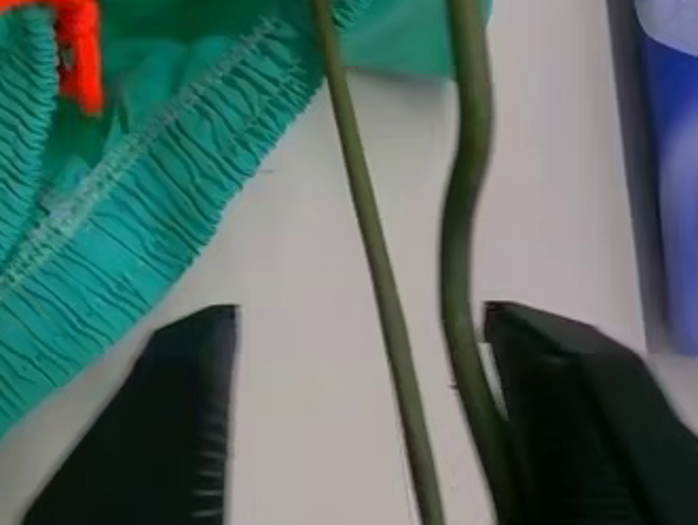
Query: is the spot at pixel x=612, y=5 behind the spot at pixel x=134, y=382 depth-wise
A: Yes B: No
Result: A
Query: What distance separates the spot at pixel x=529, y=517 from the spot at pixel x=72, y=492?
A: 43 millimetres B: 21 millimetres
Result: A
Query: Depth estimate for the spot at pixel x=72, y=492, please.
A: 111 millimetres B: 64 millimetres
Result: B
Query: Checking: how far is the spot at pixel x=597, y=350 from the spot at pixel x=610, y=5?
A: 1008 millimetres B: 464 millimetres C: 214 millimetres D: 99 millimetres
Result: B
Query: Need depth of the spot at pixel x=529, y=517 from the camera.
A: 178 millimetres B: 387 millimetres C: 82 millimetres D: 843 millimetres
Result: C
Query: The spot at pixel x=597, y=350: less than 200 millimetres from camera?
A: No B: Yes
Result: B
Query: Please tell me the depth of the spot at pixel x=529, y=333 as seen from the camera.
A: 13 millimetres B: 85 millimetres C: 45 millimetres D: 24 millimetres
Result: B
